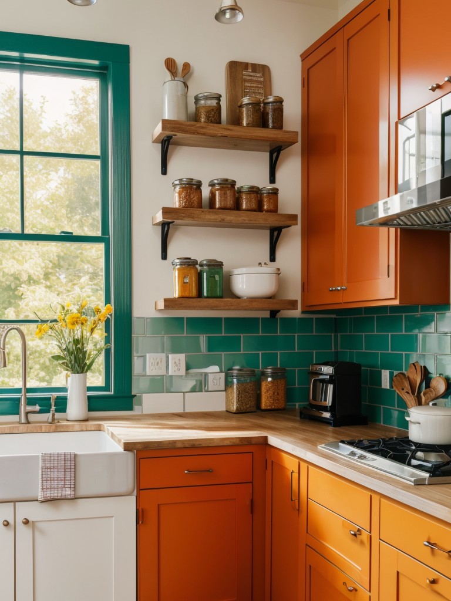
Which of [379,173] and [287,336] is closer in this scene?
[379,173]

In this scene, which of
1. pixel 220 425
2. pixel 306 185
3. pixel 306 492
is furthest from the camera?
pixel 306 185

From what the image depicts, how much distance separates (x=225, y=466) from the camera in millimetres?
2496

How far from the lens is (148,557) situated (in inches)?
94.5

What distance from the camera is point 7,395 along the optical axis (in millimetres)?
2928

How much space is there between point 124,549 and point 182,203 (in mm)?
1538

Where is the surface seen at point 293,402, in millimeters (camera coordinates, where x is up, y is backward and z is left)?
(-543, -3307, -359)

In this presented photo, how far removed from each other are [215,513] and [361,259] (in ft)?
3.96

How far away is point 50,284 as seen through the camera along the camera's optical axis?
3057 millimetres

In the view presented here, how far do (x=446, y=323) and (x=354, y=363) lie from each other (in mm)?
504

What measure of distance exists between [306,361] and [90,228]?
1.33 m

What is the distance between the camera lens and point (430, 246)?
2.47m

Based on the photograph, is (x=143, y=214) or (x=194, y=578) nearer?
(x=194, y=578)

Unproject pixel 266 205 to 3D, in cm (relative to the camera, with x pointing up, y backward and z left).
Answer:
(47, -311, -20)

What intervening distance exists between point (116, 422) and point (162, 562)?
66 cm

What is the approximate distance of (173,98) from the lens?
9.96ft

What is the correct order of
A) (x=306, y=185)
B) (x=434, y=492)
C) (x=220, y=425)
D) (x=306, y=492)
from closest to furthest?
(x=434, y=492) < (x=306, y=492) < (x=220, y=425) < (x=306, y=185)

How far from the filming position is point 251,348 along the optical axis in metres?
3.26

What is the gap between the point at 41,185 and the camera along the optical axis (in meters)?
3.08

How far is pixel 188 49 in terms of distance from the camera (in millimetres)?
3205

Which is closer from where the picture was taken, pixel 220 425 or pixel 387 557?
pixel 387 557

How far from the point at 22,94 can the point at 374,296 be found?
1.96 meters

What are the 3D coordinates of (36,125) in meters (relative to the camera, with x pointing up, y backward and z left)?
(0.86, -3.08, 0.93)
